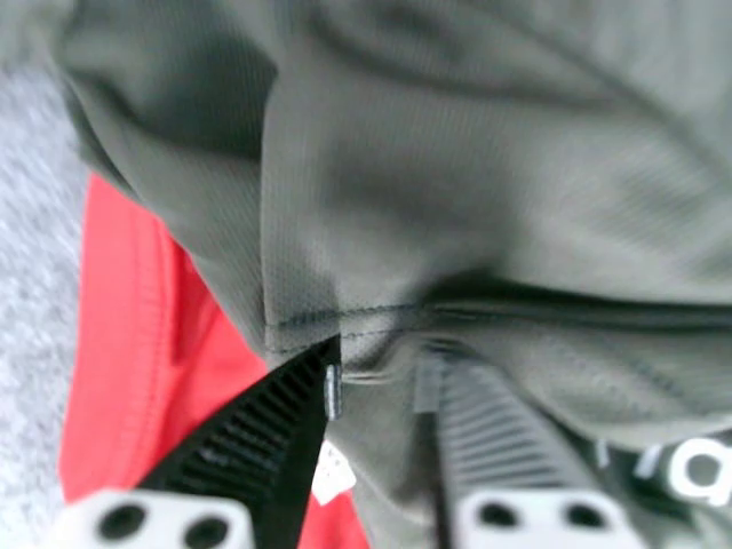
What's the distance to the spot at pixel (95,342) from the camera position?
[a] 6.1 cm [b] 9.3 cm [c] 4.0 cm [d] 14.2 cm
d

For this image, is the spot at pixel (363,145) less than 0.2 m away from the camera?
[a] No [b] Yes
b

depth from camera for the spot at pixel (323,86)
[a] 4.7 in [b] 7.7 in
a

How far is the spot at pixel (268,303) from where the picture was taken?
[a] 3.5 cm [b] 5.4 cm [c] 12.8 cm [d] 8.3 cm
c

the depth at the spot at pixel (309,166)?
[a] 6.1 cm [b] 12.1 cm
b

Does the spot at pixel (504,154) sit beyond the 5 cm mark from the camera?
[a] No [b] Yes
b

